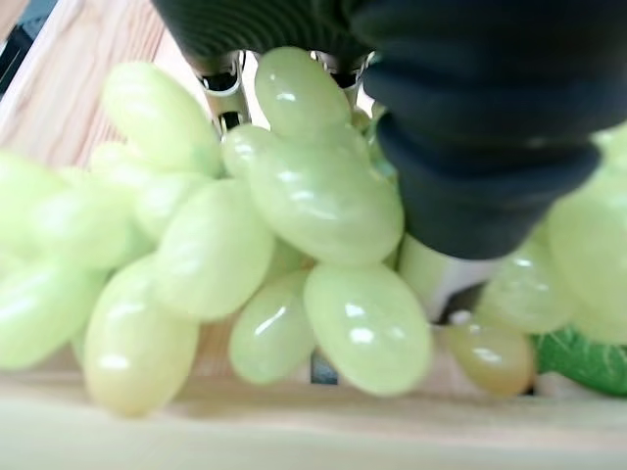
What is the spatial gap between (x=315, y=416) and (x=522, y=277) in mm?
61

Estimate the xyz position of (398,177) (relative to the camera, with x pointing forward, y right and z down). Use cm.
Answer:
(6.1, 1.5, -1.5)

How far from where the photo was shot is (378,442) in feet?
0.239

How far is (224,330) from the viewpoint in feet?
0.323

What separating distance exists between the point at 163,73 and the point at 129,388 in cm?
7.0

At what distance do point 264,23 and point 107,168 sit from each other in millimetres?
51

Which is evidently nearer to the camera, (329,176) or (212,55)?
(329,176)

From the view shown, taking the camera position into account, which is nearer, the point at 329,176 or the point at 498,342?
the point at 329,176

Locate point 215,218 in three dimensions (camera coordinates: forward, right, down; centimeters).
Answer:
(6.1, -2.1, -0.7)

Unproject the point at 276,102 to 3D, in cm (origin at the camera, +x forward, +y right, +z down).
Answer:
(7.0, -1.0, -3.4)

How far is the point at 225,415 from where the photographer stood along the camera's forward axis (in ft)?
0.250

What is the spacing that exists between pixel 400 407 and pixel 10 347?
8.8cm

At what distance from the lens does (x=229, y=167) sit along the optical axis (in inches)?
2.85

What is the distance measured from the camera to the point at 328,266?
6.4 cm

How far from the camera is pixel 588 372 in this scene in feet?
0.294

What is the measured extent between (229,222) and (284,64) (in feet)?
0.130

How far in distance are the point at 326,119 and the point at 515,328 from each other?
0.071 metres

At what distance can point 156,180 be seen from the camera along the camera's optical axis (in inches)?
2.69

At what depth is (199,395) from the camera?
3.17 inches

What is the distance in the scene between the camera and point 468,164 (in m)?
0.051
